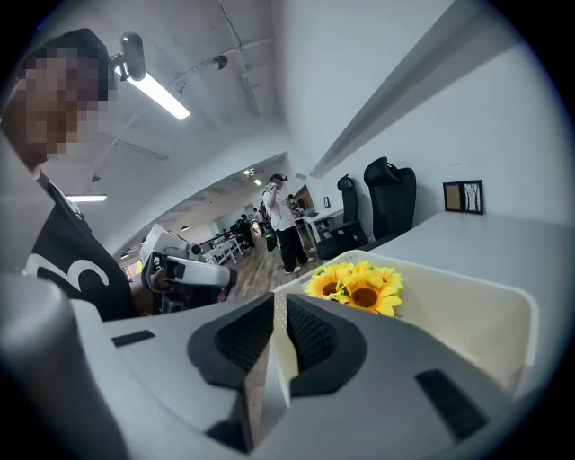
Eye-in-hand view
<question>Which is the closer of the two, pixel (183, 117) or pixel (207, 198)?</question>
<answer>pixel (183, 117)</answer>
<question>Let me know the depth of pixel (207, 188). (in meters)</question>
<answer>2.68 m</answer>
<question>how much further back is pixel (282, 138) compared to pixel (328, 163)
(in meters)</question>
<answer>0.67 m</answer>
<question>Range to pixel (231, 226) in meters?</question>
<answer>4.52 m</answer>
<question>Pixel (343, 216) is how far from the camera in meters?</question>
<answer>1.56 m</answer>
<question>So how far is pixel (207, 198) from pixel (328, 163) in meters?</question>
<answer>4.13 m</answer>
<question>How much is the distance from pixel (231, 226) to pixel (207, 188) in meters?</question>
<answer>2.03 m</answer>
